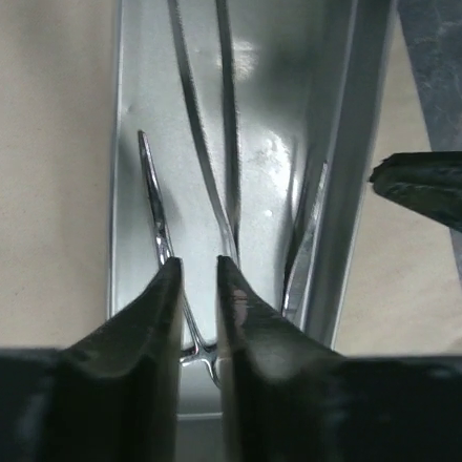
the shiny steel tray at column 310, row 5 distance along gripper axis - 3.2 inches
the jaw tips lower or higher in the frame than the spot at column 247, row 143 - Lower
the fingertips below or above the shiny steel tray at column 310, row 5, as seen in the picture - Below
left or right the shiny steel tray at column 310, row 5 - Right
